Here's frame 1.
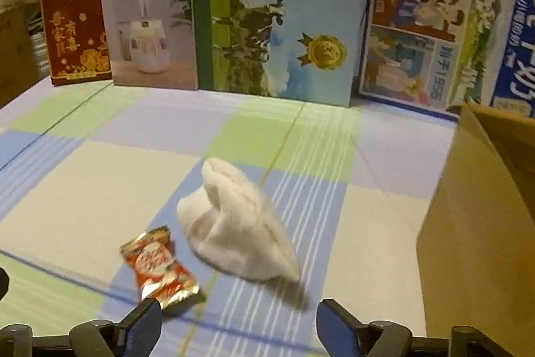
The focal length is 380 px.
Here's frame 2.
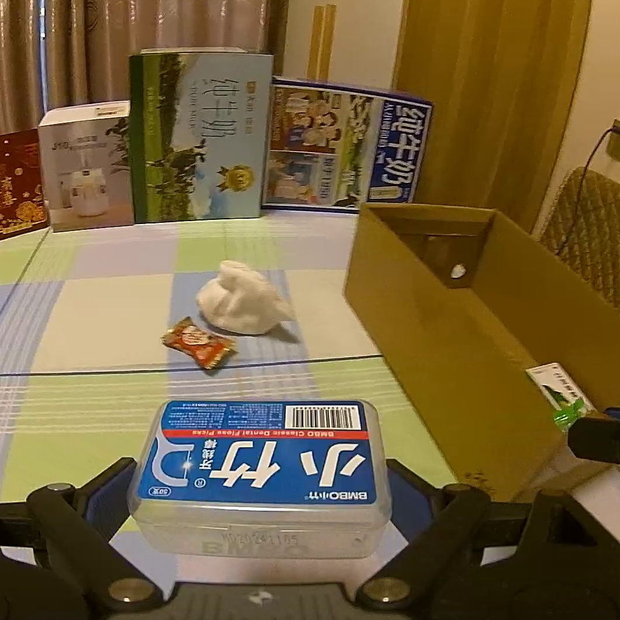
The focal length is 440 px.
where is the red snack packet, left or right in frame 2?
Left

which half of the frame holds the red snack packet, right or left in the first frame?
Left

